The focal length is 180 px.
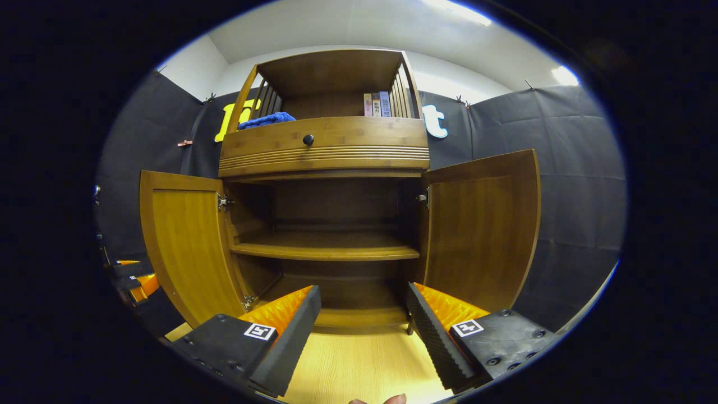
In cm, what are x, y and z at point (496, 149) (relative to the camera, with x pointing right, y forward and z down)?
(87.2, 85.7, -41.4)

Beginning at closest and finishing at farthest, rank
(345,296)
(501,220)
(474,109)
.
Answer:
(501,220) < (345,296) < (474,109)

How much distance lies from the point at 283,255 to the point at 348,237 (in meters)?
0.257

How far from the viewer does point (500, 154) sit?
834mm

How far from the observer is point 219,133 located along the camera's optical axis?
75.1 cm

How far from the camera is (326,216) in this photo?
786mm

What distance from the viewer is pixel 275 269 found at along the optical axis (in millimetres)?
734

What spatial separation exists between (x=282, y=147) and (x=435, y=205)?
39.2 centimetres

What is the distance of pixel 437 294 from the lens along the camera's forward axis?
0.368 feet

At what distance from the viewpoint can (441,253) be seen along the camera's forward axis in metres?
0.348

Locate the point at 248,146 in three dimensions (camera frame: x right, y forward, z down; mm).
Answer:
(-296, 385, -181)

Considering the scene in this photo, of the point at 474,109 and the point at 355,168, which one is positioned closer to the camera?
the point at 355,168

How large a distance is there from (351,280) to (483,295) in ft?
2.260

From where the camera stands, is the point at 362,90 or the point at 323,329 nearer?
the point at 323,329

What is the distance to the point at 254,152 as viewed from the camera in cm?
38.6

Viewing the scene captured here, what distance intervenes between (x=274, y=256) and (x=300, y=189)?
0.424m

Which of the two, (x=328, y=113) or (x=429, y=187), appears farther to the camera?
(x=328, y=113)

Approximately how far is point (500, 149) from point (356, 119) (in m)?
1.002

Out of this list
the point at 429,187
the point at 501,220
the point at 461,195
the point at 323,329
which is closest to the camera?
the point at 501,220

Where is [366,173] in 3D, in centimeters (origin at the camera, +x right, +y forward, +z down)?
(1.5, 41.3, -8.7)

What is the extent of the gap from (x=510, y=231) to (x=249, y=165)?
0.546 metres

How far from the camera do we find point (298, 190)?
0.774 metres

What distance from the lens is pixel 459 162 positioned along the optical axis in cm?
103.0
